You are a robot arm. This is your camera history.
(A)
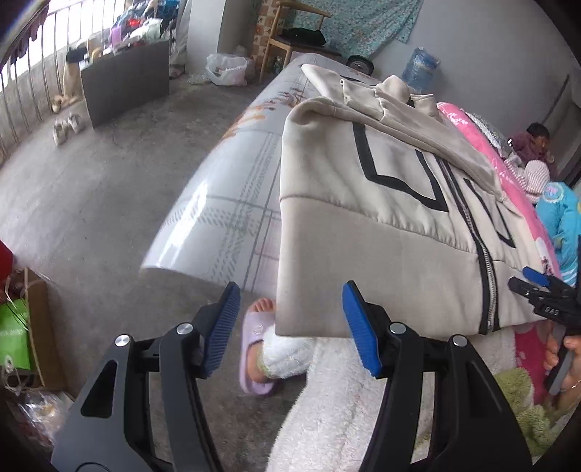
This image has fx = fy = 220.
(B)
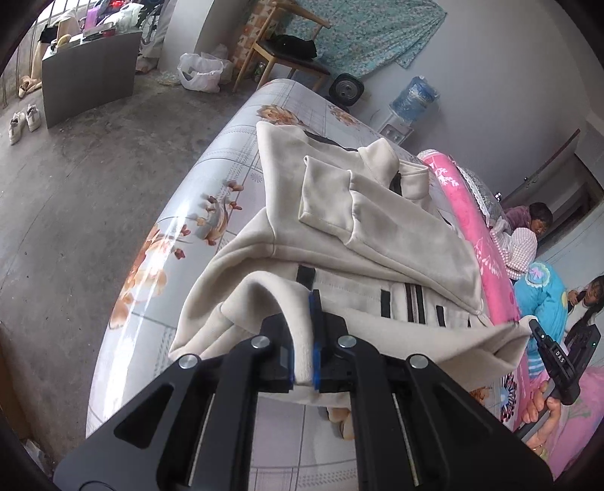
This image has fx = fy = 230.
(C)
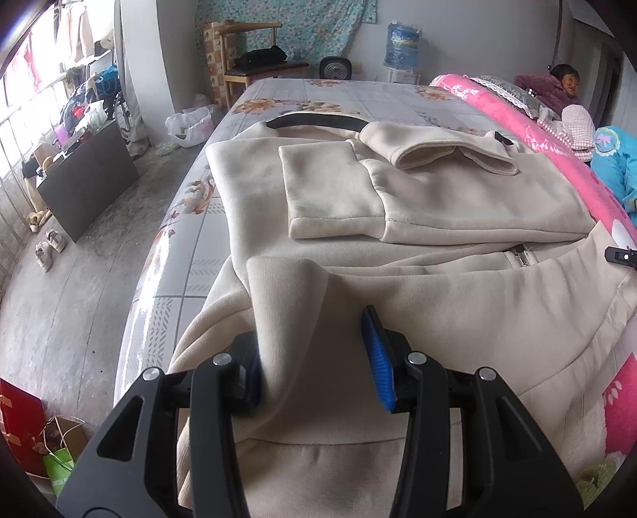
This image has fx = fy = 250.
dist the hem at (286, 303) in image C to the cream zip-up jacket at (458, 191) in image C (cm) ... 19.4
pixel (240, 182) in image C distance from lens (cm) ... 18.5
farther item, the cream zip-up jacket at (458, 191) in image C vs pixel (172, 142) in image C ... pixel (172, 142) in image C
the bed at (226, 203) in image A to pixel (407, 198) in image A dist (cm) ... 16.6
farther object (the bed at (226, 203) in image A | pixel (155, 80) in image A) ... pixel (155, 80) in image A
